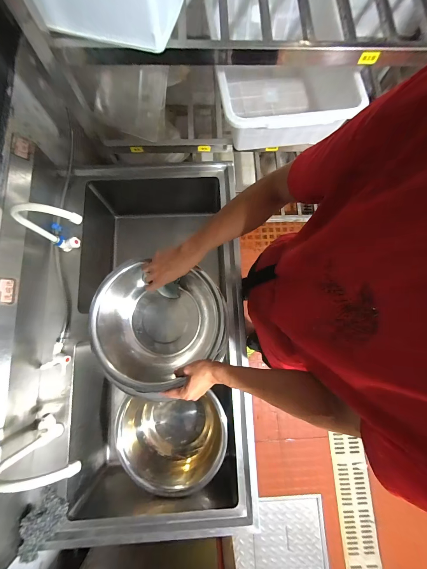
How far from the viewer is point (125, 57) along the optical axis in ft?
1.853

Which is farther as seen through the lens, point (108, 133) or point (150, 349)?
point (108, 133)

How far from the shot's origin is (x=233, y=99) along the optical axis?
0.894 meters

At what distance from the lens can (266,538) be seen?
1.358m

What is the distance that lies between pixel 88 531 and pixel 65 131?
1368 millimetres

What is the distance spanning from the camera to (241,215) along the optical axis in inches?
19.79

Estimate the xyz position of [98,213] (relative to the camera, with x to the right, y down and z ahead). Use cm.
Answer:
(-52.7, -32.7, 108.1)

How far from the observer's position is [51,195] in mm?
922

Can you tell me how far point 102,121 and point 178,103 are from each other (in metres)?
0.608

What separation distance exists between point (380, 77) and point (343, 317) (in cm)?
149.4

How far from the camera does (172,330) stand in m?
0.699

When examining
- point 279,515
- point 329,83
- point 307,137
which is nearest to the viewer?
point 307,137

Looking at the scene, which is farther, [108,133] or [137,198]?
[137,198]

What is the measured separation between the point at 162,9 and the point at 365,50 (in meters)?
0.645

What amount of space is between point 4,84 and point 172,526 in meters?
1.421

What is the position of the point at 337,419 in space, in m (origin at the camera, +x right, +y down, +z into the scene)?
(0.200, 0.217, 0.379)

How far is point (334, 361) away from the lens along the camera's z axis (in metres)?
0.318

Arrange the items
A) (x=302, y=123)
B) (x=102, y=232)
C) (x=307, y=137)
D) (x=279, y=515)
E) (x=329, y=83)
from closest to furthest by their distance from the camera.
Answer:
(x=302, y=123) → (x=307, y=137) → (x=329, y=83) → (x=102, y=232) → (x=279, y=515)

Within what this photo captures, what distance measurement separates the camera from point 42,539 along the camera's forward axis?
653 millimetres

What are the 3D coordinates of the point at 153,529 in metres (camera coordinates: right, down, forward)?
(-0.174, 0.705, 0.676)

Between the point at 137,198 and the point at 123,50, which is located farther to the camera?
the point at 137,198

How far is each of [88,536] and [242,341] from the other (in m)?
0.706

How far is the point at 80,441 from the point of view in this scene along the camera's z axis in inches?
36.24
